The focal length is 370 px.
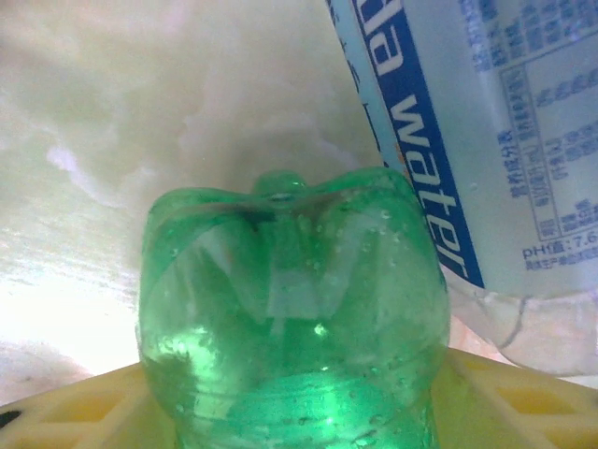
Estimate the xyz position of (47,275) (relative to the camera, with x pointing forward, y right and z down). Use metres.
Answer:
(0.098, -0.069, 0.014)

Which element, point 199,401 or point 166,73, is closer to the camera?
point 199,401

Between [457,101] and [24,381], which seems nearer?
[457,101]

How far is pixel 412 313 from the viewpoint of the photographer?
0.072 metres

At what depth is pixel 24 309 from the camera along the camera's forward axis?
99mm

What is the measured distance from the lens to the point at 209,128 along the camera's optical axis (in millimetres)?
96

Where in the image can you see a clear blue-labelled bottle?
(467, 140)

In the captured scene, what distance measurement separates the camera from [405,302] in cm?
7.1

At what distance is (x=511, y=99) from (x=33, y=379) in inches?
5.35

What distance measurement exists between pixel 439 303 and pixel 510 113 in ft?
0.135

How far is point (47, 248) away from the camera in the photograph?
97mm

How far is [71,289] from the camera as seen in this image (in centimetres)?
10.0

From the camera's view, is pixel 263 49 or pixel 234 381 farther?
pixel 263 49

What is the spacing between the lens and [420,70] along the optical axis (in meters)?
0.059

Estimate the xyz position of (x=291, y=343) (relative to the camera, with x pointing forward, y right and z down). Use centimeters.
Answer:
(6.3, -0.2, 2.1)

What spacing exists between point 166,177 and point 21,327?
0.059 meters

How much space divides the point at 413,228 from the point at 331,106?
0.045 m

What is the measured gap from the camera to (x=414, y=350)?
0.237ft
